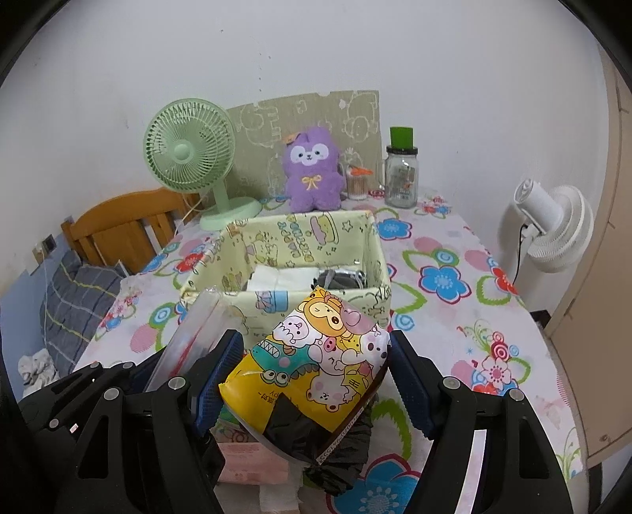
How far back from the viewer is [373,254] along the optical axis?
0.25 metres

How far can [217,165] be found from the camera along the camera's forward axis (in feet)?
1.45

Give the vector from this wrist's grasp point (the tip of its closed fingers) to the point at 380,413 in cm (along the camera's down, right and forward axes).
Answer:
(9.6, 6.0, 6.3)

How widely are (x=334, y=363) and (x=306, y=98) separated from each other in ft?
2.08

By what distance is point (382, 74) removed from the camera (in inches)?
17.69

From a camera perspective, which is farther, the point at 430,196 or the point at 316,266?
the point at 430,196

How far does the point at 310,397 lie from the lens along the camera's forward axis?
86 millimetres

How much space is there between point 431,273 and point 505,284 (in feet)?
0.42

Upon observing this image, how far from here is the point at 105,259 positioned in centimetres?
85.8

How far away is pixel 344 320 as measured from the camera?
11.2 centimetres

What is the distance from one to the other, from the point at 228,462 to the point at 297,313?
16.3 cm

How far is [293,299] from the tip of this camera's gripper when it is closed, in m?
0.07

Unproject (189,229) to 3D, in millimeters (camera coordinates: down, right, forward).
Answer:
(-113, -336, 588)

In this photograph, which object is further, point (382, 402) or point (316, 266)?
point (316, 266)

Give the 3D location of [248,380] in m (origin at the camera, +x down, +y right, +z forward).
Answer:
(0.040, -0.024, 0.081)

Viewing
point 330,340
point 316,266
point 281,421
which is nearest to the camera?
point 281,421

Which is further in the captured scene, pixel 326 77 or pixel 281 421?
pixel 326 77

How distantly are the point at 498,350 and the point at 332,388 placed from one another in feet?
0.80

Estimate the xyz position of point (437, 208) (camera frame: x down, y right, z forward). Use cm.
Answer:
(-14.8, 29.2, 51.2)

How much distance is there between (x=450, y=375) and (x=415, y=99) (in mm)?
630

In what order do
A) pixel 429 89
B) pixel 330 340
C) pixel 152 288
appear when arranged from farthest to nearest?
pixel 429 89 > pixel 152 288 > pixel 330 340

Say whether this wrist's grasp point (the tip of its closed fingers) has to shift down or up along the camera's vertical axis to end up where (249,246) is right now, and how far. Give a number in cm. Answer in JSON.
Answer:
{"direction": "up", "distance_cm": 7.2}

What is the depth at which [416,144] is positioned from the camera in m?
0.56

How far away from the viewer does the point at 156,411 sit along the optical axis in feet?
0.18

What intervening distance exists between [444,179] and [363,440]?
0.69 metres

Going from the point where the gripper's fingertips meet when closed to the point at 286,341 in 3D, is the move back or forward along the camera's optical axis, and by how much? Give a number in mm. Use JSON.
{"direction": "back", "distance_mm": 32}

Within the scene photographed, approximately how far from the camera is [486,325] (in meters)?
0.24
